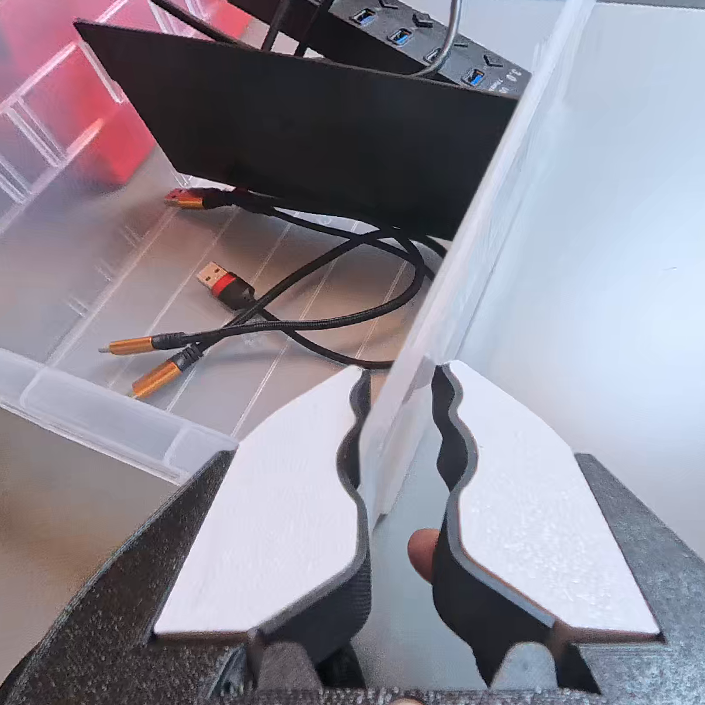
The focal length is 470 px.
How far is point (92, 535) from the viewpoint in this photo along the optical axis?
196 mm

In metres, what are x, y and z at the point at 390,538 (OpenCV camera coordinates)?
(0.015, 0.072, 0.171)

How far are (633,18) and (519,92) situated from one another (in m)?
0.167

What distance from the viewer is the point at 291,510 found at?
80mm

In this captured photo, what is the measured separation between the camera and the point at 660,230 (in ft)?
0.725

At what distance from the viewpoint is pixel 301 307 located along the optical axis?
0.238 meters

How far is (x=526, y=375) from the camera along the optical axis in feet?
0.640

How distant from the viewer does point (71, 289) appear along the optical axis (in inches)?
9.85

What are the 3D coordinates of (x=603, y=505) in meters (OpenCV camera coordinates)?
(0.044, 0.027, 0.075)

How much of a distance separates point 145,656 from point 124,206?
252 mm

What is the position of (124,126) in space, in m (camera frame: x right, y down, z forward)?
(-0.109, -0.108, 0.263)

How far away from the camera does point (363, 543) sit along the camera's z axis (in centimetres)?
7.2

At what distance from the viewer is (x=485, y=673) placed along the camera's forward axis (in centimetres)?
13.6

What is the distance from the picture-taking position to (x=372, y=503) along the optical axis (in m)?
0.141

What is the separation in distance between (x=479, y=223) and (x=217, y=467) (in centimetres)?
9.6
